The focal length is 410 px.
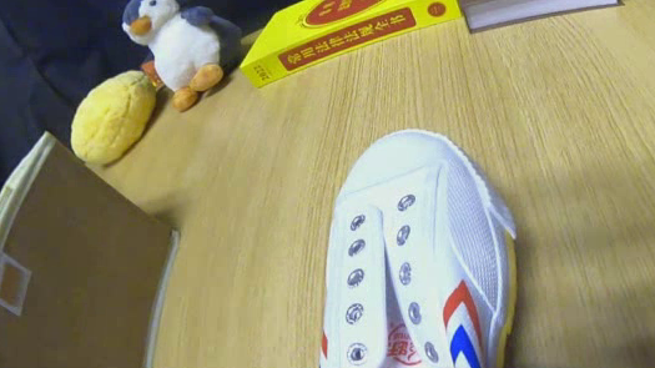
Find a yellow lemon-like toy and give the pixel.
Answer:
(112, 117)

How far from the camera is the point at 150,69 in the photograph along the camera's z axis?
23.26 inches

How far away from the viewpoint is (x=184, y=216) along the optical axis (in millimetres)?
399

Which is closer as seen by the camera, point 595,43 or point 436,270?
point 436,270

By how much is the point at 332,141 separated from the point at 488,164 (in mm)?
142

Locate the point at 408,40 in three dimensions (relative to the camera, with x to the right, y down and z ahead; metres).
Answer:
(0.075, -0.175, 0.407)

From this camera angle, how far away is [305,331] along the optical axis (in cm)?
23.7

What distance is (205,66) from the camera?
1.805ft

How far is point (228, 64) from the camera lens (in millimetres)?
590

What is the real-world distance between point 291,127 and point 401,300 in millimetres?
276

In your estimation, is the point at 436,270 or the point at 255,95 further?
the point at 255,95

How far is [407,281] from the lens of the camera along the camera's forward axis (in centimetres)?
14.9

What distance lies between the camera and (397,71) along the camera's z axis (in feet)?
1.22

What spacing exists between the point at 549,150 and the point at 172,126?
0.52m

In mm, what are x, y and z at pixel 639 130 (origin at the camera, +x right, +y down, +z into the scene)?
(190, -44, 200)

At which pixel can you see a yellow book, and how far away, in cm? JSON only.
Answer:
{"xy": [352, 18], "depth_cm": 42.1}

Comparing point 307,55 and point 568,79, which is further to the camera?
point 307,55

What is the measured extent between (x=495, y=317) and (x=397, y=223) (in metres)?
0.06

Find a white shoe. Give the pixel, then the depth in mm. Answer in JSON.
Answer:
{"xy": [409, 273], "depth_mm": 150}

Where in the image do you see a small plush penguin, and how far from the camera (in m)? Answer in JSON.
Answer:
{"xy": [177, 46], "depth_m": 0.536}

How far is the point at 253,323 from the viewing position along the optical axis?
0.26 meters
